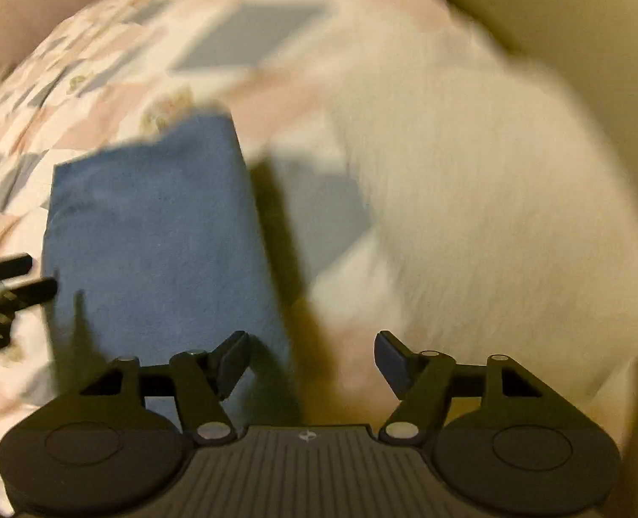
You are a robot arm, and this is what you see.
The range from the camera to the surface at column 279, row 231 is 241 mm.
Looking through the camera, the surface at column 519, row 199 is about 155 mm away.
The surface at column 62, row 168 is at a depth of 211 mm.
In the depth comparison of the surface at column 364, row 243 and the surface at column 440, row 484, the closer one is the surface at column 440, row 484.
From the camera's viewpoint, the farther of the surface at column 427, row 246 and the surface at column 367, row 95 is the surface at column 367, row 95.
The direct distance between the surface at column 427, row 246 and the surface at column 440, row 484 works out to 143 mm.
